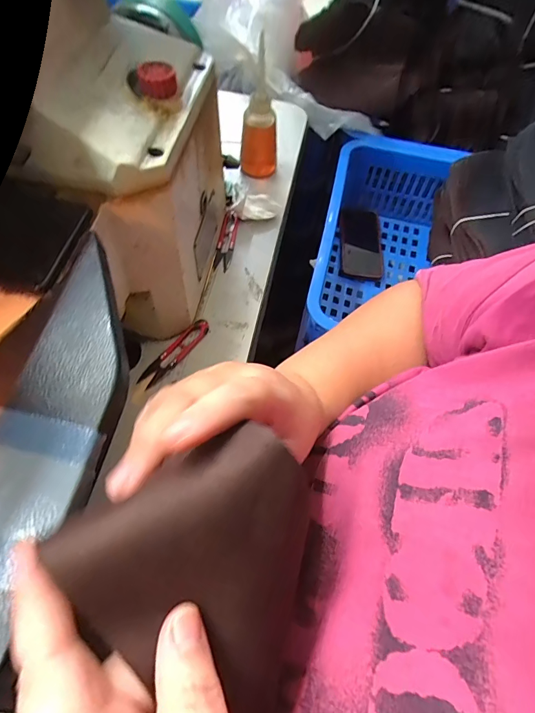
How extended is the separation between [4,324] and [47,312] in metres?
0.03

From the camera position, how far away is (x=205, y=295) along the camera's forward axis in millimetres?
480

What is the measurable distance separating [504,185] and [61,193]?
0.71 metres

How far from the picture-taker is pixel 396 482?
0.21 metres

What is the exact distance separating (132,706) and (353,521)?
0.13 m

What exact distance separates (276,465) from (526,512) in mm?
115

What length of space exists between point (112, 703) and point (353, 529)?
0.14 metres

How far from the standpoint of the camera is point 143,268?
0.35 m

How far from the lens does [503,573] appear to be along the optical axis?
6.57 inches

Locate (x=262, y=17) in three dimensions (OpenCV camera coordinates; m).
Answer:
(-0.010, -0.589, 0.672)

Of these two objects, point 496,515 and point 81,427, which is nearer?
point 496,515

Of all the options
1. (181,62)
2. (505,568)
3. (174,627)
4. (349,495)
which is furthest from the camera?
(181,62)

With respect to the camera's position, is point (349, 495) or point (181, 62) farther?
point (181, 62)

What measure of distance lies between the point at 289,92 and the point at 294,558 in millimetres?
758

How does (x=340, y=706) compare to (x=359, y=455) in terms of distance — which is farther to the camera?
(x=359, y=455)

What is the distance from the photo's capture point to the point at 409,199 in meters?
0.76

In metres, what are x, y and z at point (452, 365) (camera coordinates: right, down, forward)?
(0.115, 0.006, 0.241)

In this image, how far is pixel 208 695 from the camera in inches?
5.13

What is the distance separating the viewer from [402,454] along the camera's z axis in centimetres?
22.0

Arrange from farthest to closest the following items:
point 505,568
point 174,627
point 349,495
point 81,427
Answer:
point 349,495
point 81,427
point 505,568
point 174,627

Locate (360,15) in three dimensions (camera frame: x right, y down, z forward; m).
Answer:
(0.149, -0.548, 0.620)

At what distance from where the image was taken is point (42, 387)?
0.22 metres

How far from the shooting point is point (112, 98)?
0.950 feet
